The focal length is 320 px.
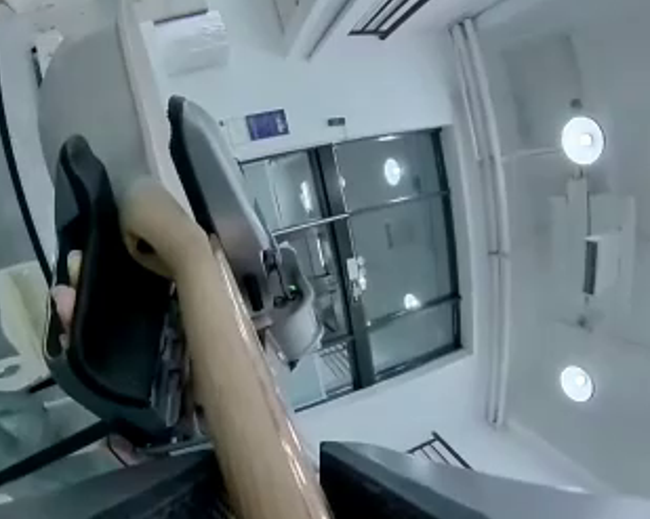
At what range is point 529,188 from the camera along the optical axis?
3.14 meters

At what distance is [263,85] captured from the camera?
277.0 centimetres

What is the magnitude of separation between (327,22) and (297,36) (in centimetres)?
30.6

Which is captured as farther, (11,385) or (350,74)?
(350,74)

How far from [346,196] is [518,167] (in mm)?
1904

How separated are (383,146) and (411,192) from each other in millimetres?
610

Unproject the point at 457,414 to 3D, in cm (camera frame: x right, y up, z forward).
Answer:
(194.2, -216.7, 410.8)

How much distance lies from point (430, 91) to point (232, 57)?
2.08 metres

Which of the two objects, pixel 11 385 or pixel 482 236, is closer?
pixel 11 385

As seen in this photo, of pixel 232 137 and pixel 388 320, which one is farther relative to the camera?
pixel 388 320

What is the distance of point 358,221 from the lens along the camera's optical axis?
3.45 metres

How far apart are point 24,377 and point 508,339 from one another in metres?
4.40

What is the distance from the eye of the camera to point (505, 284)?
3509mm

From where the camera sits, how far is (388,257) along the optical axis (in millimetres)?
3660

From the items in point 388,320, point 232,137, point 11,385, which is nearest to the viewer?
point 11,385

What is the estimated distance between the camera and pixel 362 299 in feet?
11.97

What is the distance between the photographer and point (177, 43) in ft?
7.19

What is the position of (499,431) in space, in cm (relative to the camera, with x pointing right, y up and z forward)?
(249.5, -231.9, 382.9)

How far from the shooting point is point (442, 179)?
3.71 m

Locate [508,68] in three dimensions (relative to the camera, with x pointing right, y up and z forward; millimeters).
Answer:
(1954, 2026, 2958)

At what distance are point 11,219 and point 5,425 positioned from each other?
730 millimetres

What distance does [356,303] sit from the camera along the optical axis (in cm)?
360.9

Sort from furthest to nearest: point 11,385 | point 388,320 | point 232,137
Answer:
point 388,320 > point 232,137 > point 11,385
